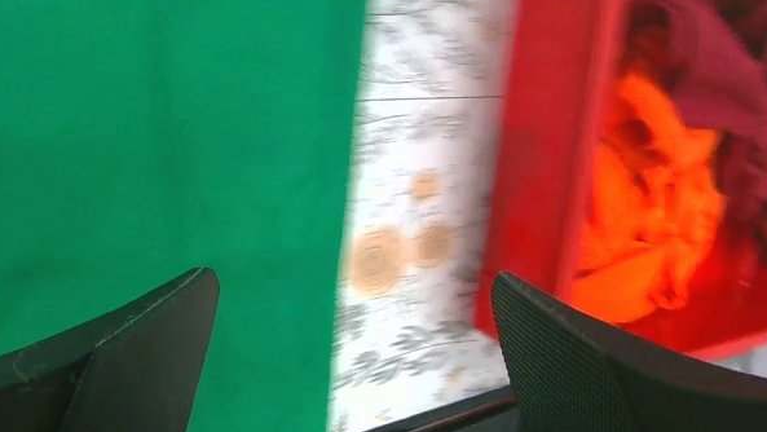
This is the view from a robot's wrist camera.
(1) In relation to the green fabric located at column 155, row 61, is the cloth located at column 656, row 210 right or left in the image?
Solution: Right.
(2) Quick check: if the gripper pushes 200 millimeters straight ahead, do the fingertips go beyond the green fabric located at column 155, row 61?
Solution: Yes.
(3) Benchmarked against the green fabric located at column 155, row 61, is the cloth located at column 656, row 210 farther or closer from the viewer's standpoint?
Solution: Farther.
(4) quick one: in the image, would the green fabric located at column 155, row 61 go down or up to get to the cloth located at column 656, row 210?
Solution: Down.
